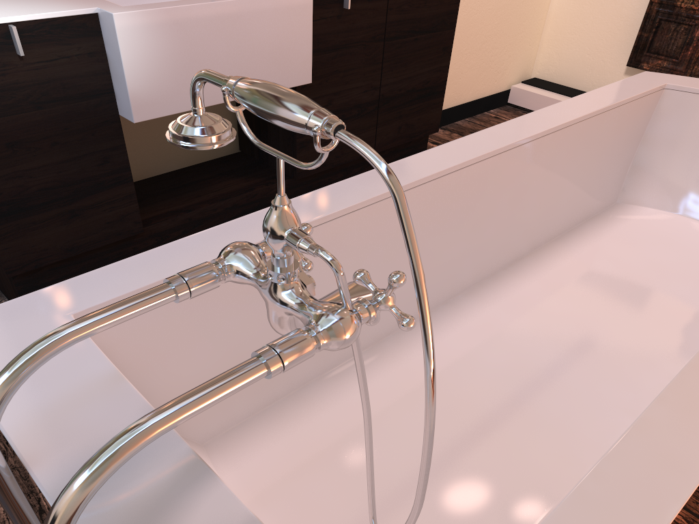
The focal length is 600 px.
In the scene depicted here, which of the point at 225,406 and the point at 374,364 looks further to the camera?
the point at 374,364

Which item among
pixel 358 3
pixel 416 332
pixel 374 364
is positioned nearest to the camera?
pixel 374 364

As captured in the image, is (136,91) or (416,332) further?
(136,91)

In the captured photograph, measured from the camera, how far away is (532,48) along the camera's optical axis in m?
3.61

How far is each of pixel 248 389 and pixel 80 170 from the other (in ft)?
2.91

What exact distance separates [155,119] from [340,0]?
2.51 ft

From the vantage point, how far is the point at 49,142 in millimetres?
1554

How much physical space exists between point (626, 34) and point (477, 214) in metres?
2.47

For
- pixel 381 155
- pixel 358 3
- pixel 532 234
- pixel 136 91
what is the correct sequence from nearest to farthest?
pixel 136 91
pixel 532 234
pixel 358 3
pixel 381 155

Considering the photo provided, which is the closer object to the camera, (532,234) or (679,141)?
(532,234)

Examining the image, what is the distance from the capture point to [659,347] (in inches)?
55.8

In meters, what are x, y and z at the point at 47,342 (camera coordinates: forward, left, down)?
(0.56, 0.28, 0.05)

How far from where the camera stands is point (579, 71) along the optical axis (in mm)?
3538

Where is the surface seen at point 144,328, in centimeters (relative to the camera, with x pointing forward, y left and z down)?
(93, 32, 7)

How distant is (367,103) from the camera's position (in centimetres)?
231

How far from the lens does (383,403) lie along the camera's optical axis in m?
1.24

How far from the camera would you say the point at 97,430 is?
67 cm

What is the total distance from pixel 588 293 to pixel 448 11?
137cm

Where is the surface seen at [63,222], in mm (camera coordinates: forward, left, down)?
(1694, 800, -180)

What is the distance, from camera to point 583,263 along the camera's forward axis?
1701 millimetres

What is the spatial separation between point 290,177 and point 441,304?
994 millimetres

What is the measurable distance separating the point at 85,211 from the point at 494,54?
8.27ft

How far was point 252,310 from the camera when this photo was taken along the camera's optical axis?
108 centimetres
